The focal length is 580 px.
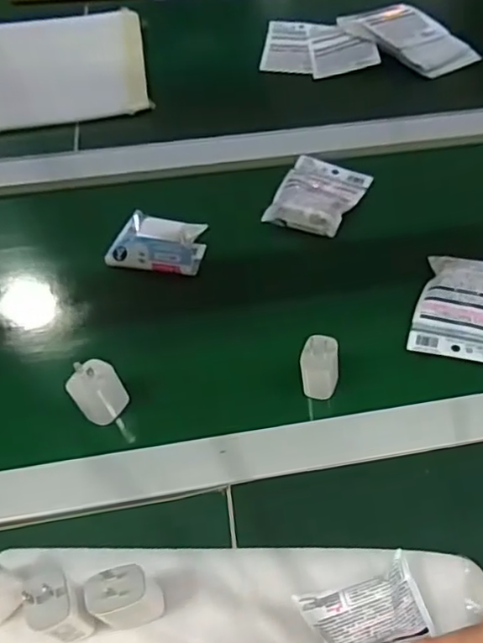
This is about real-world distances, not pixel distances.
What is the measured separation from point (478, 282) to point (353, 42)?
0.510 meters

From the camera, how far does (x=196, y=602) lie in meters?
0.420

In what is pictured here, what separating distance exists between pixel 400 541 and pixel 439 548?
0.109 ft

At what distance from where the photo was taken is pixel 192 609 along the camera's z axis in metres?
0.417

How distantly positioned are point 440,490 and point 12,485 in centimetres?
37.2

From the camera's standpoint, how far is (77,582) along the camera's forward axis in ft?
1.353

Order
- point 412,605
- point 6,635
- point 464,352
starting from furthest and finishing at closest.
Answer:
point 464,352
point 6,635
point 412,605

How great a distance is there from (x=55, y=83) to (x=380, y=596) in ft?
2.568

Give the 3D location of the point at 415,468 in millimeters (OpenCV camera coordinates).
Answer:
(152, 130, 475)

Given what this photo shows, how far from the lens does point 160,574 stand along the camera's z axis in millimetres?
434

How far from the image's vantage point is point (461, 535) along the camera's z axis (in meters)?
0.428

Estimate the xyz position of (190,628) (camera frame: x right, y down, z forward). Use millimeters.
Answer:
(-40, 229, 407)

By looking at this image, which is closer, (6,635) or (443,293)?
(6,635)

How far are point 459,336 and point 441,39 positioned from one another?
54.0cm

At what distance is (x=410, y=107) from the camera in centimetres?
114.4

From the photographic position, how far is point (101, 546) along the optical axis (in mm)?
472

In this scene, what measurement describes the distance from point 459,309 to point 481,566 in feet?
0.889

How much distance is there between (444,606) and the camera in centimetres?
38.1

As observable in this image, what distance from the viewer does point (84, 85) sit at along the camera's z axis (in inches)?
34.53

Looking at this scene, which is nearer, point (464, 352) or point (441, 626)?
point (441, 626)

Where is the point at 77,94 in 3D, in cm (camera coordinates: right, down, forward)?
(-19.1, -26.8, 86.3)

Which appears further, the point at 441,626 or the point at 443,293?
the point at 443,293

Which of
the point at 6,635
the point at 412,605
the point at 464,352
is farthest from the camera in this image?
the point at 464,352
